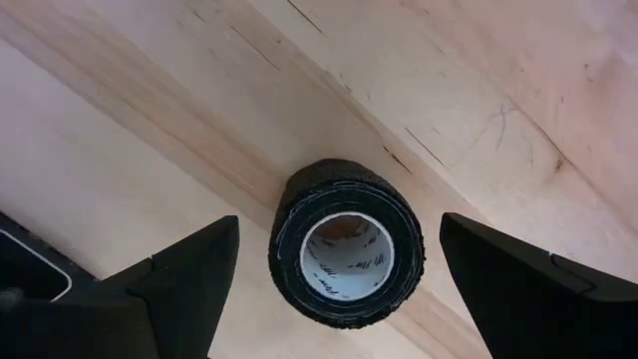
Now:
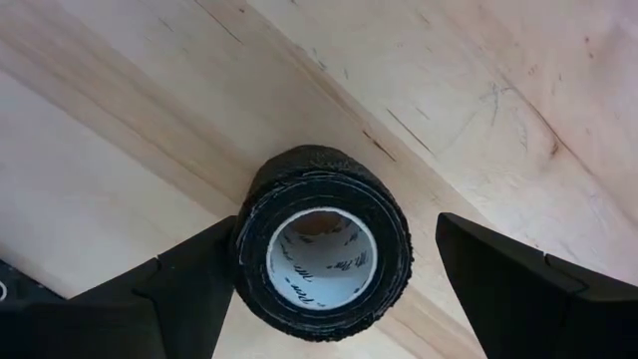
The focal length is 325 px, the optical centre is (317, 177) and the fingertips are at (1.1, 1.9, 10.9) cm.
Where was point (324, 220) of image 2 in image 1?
[347, 224]
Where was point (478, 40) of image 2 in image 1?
[487, 66]
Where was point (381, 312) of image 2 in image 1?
[397, 304]
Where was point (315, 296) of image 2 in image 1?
[339, 289]
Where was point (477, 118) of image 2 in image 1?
[486, 135]
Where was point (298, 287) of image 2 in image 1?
[325, 282]
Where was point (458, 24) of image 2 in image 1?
[468, 53]
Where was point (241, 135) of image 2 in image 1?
[274, 148]
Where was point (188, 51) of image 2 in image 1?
[232, 76]
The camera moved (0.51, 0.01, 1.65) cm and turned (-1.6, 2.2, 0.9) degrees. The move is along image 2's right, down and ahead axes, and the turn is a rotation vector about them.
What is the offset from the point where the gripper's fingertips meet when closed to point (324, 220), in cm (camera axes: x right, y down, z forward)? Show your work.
Same point in image 1: (347, 224)
Lens distortion: small
Corrected for the turn = (347, 224) rotated by (1.6, -2.2, -0.9) degrees = (335, 214)
Disparity in x = 335 − 324 = 11 px
Pixels from centre = 335 − 317 = 18 px
Depth = (focal length × move right − pixels from centre × move ahead) / disparity = (325 × 0.51 − 18 × 1.65) / 11 = (165.75 − 29.7) / 11 = 136.05 / 11 = 12.4 cm
Right of the camera = (x − centre x) × depth / focal length = (324 − 317) × 12.4 / 325 = 0.3 cm
Down from the camera = (y − centre y) × depth / focal length = (220 − 177) × 12.4 / 325 = 1.6 cm
From the fingertips = (right, down, depth) − fingertips = (0.3, 1.6, 12.4) − (1.1, 1.9, 10.9) = (-0.8, -0.3, 1.5) cm
Between the fingers? maybe
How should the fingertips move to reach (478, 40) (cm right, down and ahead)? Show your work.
Same point in image 1: (487, 66)
Lens distortion: small, but the parallax is too slight for a reliable depth
Depth by eye ≈ 12.5 cm
Right of the camera ≈ 6.3 cm
Down from the camera ≈ -5.4 cm
From the fingertips = (right, down, depth) − fingertips = (6.3, -5.4, 12.5) − (1.1, 1.9, 10.9) = (5.2, -7.3, 1.6) cm
Between the fingers? no
